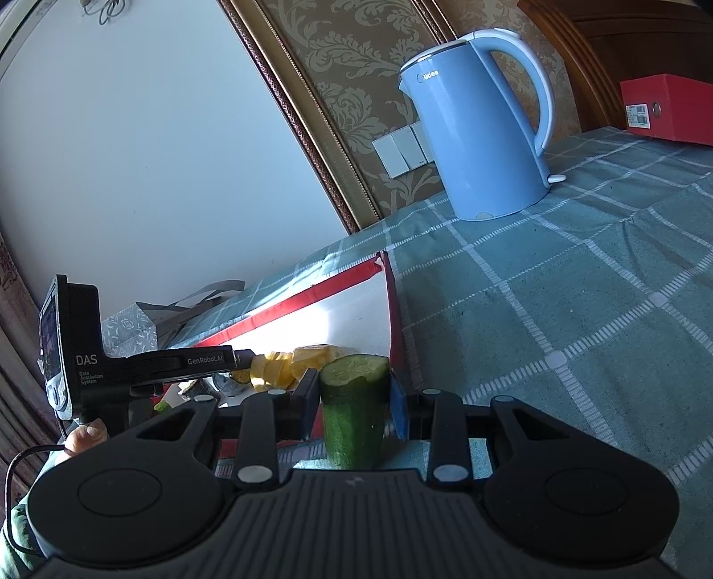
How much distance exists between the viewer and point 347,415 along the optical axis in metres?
0.12

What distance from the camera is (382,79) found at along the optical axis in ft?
1.90

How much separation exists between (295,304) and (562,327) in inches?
11.07

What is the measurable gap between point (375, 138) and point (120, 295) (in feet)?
2.90

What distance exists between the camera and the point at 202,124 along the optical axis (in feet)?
2.15

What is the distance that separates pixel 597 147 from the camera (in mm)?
416

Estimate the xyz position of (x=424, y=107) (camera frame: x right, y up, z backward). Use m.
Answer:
(0.093, 0.245, -0.377)

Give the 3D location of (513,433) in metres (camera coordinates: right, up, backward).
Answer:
(0.038, -0.032, -0.067)

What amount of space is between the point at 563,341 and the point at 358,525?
7.41 inches

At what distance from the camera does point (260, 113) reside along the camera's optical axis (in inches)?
25.28

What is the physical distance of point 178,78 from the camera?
23.92 inches

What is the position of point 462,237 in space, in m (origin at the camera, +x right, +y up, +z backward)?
(0.133, 0.071, -0.387)

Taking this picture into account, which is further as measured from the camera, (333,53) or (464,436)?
(333,53)

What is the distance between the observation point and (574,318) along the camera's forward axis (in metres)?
0.19

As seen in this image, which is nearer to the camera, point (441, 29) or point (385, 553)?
point (385, 553)

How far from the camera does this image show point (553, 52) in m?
0.55

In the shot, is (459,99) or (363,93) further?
(363,93)

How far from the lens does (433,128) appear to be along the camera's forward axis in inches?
15.38

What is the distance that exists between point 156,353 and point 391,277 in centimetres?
21.7

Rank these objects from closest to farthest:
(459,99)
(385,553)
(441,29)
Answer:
(385,553)
(459,99)
(441,29)

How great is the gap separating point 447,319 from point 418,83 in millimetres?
301

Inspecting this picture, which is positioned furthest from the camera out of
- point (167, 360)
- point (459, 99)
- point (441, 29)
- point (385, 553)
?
point (441, 29)

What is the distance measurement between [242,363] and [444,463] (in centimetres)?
23.2
